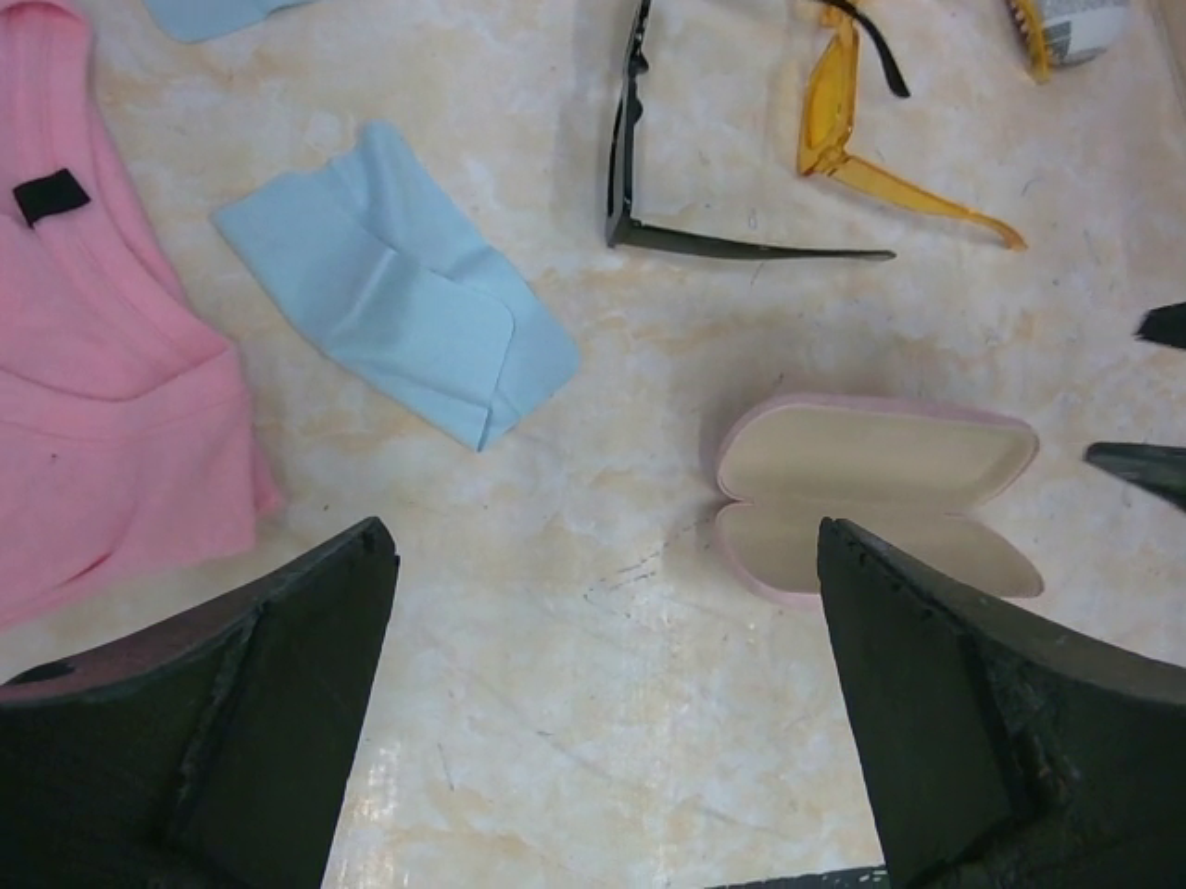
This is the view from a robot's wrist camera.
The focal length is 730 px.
1. How long is the light blue cloth located at (360, 249), as best you can tell (millimetres)?
136 millimeters
2. How wide is the light blue cloth located at (360, 249), so I know how far to open the claw (millimetres)?
83 millimeters
3. Which one is less deep in the scene, the pink cloth located at (134, 471) or the light blue cloth located at (360, 249)?
the pink cloth
4. Estimate, in the real 3D scene, the distance from the light blue cloth located at (360, 249) to the pink cloth located at (134, 471). Report lengths in millimetres.
119 millimeters
